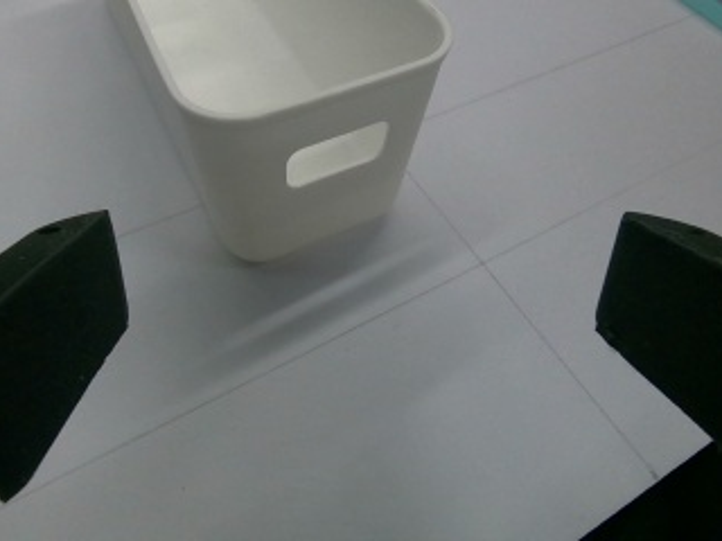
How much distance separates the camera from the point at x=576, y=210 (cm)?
25.6 cm.
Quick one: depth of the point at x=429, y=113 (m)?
0.284 m.
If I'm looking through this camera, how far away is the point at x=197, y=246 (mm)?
226 mm.
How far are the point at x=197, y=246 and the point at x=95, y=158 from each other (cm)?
8.1 cm.
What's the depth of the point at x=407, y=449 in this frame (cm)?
18.7 cm.
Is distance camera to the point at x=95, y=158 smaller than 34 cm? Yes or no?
Yes.
